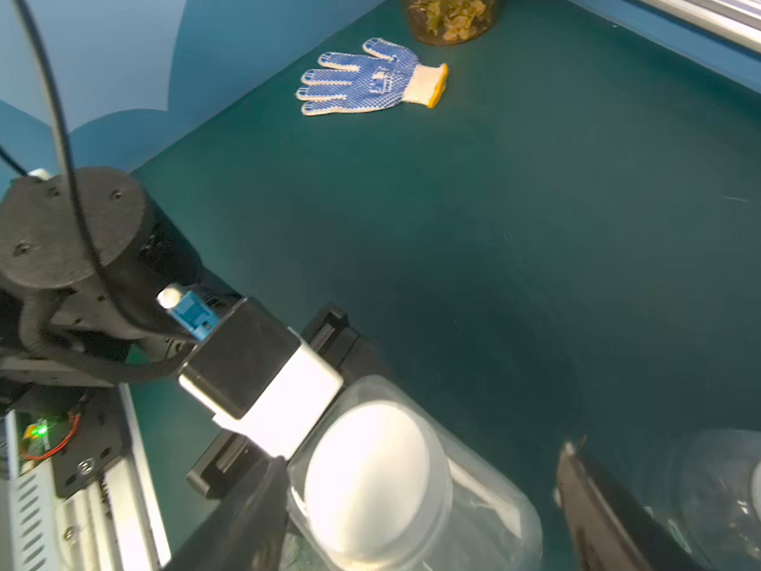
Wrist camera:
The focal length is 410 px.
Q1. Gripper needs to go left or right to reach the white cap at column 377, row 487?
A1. I'm going with left.

